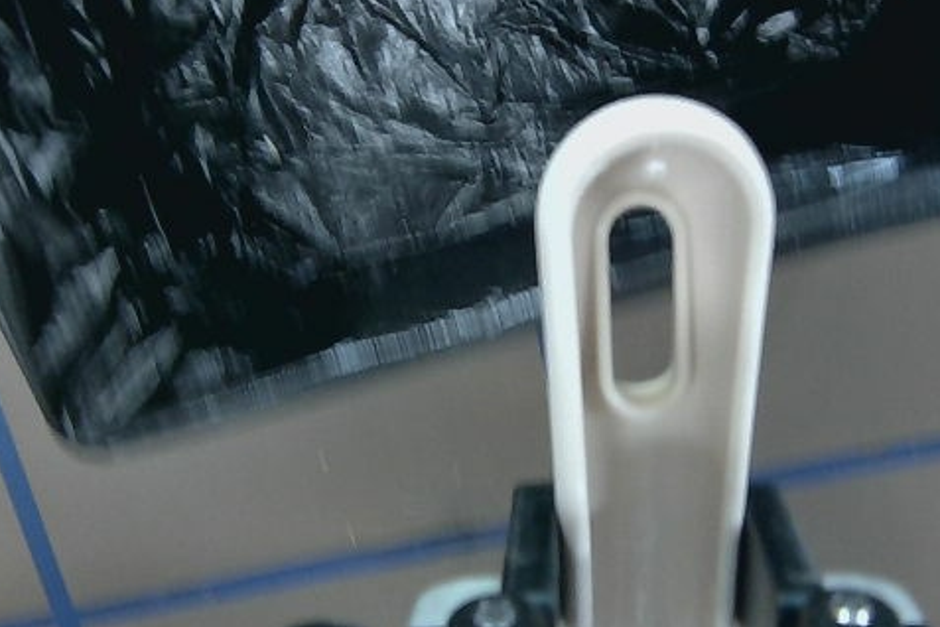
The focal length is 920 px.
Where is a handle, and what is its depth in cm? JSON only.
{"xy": [653, 452], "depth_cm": 15.5}
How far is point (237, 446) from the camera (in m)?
0.393
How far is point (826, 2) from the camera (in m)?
0.342
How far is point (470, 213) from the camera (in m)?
0.360
